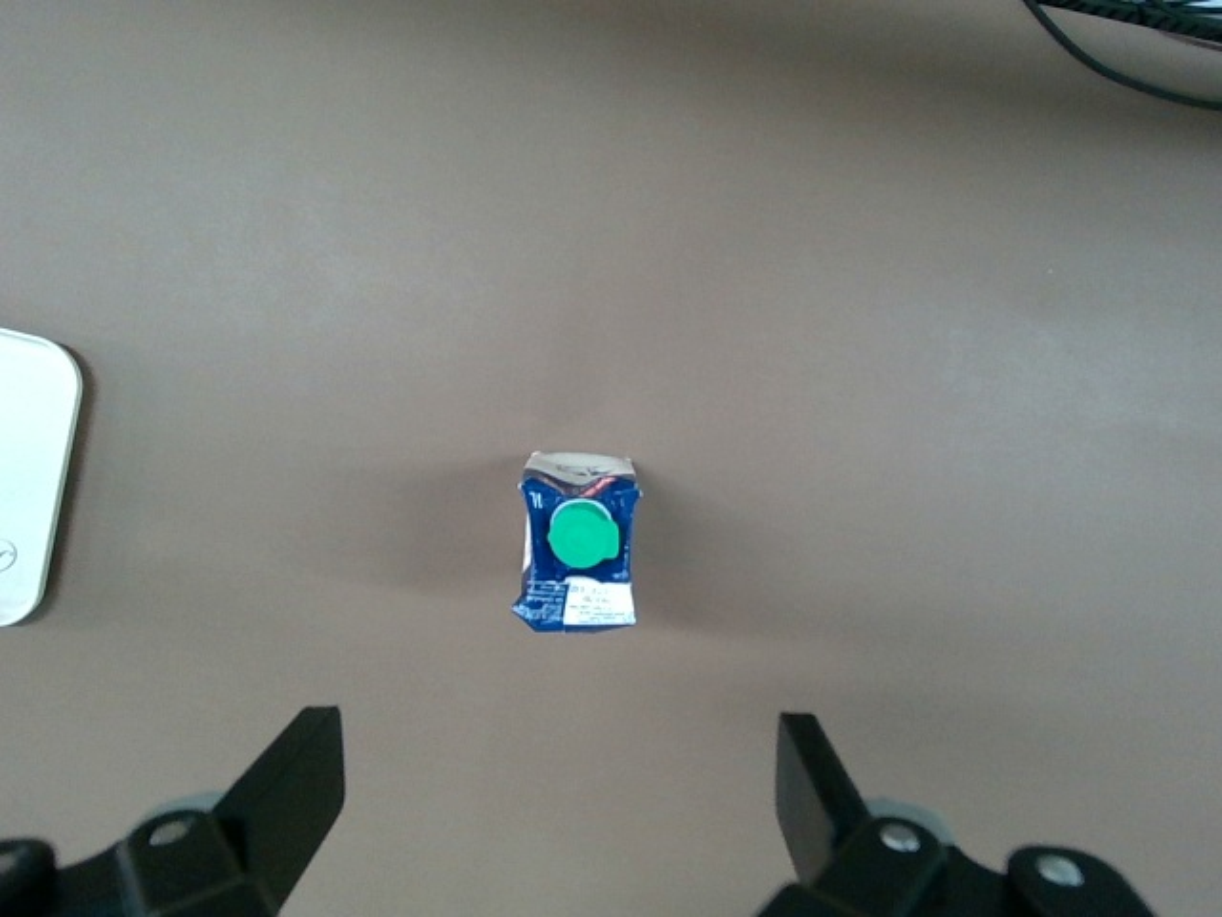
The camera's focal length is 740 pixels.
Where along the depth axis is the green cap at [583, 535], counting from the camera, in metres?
Somewhere near 0.360 metres.
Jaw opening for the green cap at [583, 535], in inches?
About 1.3 inches across.
